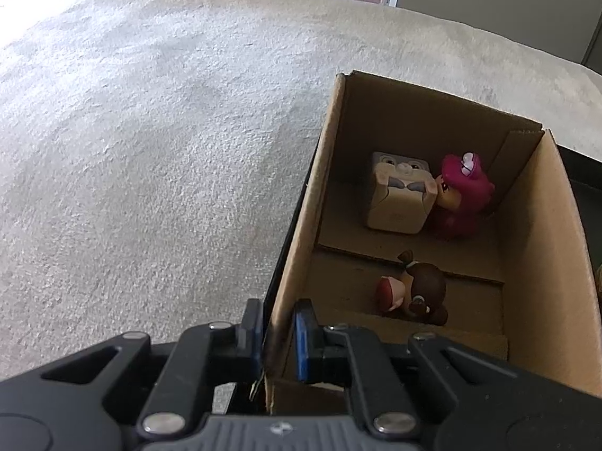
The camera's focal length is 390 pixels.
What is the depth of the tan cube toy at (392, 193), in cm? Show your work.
Physical size ≈ 4.6 cm
Endpoints: (367, 190), (436, 199)
Size in the image = √((436 - 367)² + (199 - 190)²) = 70 px
Depth = focal length × physical size / size in the image = 390 × 4.6 / 70 = 25.6 cm
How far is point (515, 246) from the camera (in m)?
0.240
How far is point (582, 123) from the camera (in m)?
0.439
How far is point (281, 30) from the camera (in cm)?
54.1
